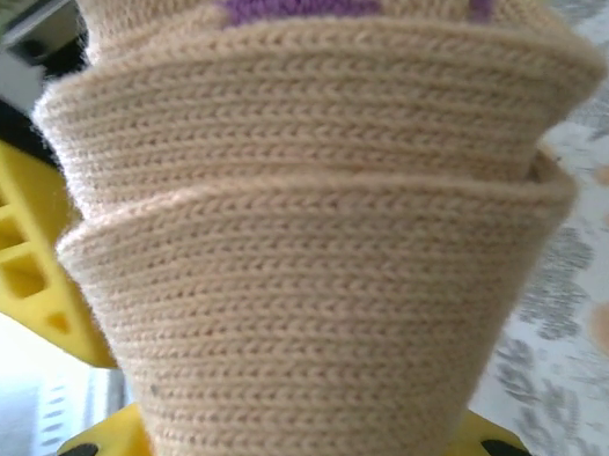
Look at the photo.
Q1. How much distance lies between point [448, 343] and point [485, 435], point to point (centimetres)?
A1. 2.4 cm

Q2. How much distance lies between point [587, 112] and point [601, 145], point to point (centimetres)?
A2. 3.5 cm

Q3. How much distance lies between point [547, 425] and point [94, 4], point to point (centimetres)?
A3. 30.2 cm

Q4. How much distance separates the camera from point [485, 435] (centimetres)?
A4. 6.6 cm

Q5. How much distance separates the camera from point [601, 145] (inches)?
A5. 13.5 in

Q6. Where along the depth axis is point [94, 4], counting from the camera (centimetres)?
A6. 4.7 cm

